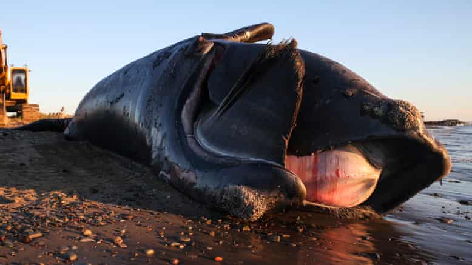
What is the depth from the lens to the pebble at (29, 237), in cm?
226.0
